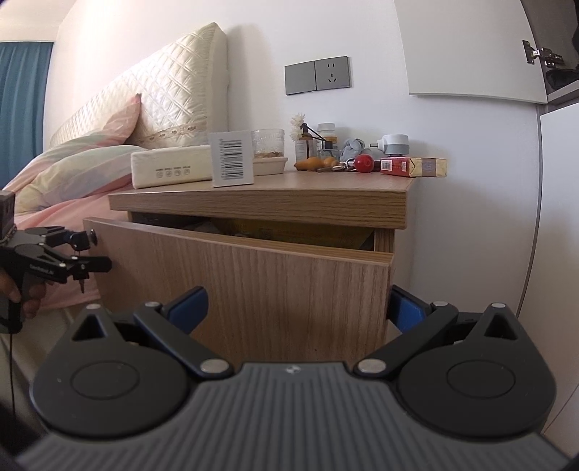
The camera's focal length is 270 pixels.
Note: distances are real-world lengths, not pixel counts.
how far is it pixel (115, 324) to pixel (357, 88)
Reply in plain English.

Pixel (115, 324) and pixel (357, 88) are 0.65 metres apart.

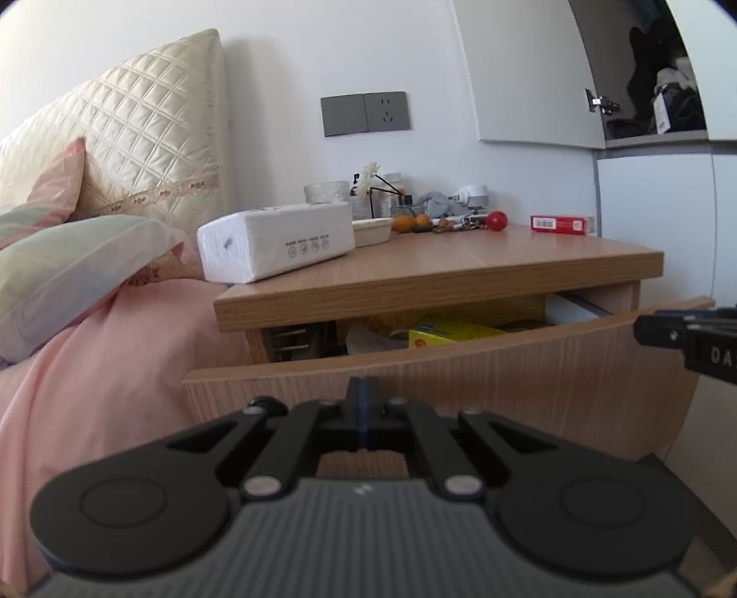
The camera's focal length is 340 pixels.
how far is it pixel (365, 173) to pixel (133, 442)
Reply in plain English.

Pixel (365, 173) and pixel (133, 442) are 0.50 metres apart.

